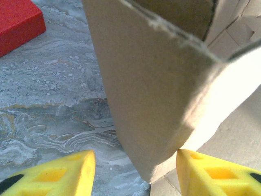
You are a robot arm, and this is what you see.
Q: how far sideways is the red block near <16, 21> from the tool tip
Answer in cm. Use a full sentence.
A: Compared with the fingertips, the red block near <16, 21> sits off to the side by 11.1 centimeters to the left.
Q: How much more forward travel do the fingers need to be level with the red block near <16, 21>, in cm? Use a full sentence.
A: The along-axis distance from the fingertips to the red block near <16, 21> works out to 9.5 centimeters.
